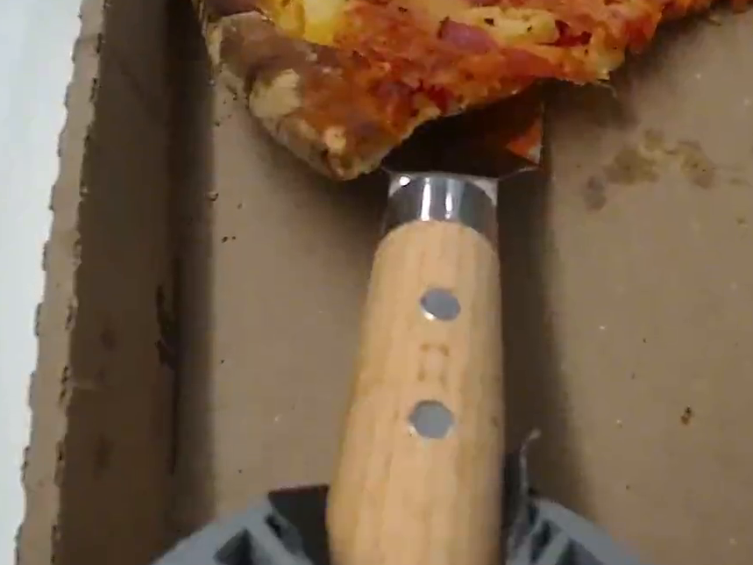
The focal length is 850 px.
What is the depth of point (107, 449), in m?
0.142
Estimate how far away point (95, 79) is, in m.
0.171
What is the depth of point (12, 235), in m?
0.207
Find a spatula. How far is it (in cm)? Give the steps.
Position in the image: (417, 459)
Edge pixels: (328, 558), (502, 559)
Apparent size = sqrt((502 - 328)**2 + (559 - 558)**2) = 174 px
Physical size ~ 2.0 cm
Depth = focal length * physical size / apparent size = 850 * 2.0 / 174 = 9.8 cm
